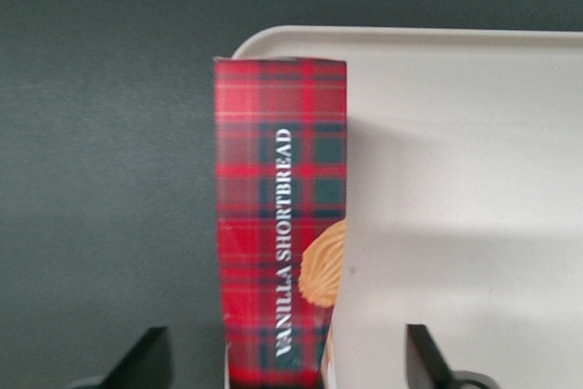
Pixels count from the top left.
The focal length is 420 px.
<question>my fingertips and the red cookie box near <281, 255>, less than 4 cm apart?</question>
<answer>no</answer>
